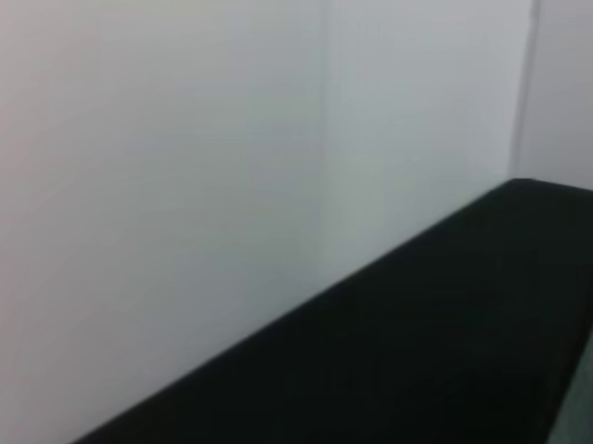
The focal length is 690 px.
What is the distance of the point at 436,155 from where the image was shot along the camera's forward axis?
0.689m

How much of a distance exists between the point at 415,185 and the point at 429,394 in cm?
27.3

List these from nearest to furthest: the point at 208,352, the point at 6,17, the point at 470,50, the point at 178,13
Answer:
the point at 6,17 → the point at 178,13 → the point at 208,352 → the point at 470,50

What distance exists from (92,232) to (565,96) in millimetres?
607

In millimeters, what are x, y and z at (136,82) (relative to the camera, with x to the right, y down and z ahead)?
(-85, -74, 371)

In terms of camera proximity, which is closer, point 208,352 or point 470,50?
point 208,352

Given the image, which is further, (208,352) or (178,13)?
(208,352)

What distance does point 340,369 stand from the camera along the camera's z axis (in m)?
0.462

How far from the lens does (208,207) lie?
17.35 inches

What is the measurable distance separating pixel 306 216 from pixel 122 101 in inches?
7.86

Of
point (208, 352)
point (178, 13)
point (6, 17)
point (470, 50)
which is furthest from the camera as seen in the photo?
point (470, 50)

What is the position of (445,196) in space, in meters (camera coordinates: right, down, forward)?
(0.157, -0.027, 0.730)

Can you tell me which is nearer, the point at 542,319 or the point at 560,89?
the point at 542,319

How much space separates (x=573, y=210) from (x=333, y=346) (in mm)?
400

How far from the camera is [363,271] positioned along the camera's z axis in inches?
23.63

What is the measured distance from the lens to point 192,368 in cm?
46.6

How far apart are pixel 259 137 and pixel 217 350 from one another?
15.0cm

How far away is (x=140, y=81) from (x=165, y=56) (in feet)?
0.071

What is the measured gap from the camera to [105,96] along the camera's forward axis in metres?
0.358

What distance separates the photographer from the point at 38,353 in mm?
367

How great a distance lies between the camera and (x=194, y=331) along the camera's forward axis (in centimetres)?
46.0

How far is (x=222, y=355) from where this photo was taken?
474 mm

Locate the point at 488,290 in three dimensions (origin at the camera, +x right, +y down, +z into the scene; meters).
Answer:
(0.159, 0.057, 0.575)
